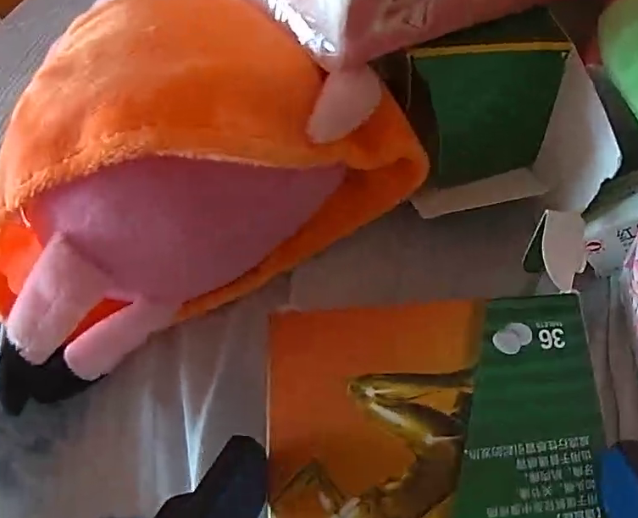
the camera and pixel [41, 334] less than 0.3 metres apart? yep
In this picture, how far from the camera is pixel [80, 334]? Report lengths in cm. 15.5 centimetres
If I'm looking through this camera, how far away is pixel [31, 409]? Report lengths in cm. 16.3 centimetres
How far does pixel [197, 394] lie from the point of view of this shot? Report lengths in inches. 6.2 inches
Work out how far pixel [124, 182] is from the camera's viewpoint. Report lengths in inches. 4.9 inches
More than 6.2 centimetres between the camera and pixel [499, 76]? yep
